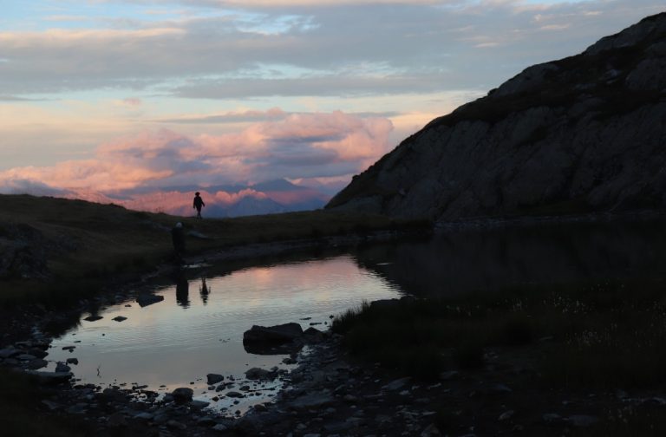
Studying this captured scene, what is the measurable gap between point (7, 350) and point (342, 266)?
1283 inches

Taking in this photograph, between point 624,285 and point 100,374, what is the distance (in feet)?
60.6

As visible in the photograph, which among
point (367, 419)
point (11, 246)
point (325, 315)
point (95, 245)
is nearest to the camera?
point (367, 419)

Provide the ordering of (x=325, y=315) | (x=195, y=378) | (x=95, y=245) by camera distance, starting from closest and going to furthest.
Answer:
(x=195, y=378) < (x=325, y=315) < (x=95, y=245)

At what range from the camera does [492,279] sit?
44.4m

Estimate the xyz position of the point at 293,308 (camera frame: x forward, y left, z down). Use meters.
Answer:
(38.91, 2.06, 4.69)

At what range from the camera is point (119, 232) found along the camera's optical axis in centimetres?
7569

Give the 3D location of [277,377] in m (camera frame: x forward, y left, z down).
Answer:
(23.59, 1.77, 5.05)

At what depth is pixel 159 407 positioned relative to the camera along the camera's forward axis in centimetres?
2061

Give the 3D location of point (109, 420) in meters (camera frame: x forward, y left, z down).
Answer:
(18.78, 5.64, 5.09)

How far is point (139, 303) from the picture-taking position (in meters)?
43.1

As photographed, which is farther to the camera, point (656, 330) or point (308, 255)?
point (308, 255)

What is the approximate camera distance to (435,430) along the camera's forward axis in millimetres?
15531

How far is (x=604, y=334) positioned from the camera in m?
19.5

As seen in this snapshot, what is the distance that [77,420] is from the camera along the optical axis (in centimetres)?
1855

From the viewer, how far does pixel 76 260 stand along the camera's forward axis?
56.2m

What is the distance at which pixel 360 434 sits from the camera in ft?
54.0

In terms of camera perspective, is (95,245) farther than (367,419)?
Yes

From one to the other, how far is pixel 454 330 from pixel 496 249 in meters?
42.9

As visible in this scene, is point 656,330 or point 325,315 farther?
point 325,315

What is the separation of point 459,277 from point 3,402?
3212cm

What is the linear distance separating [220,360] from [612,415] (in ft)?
52.1

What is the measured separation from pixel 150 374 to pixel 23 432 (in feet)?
31.0
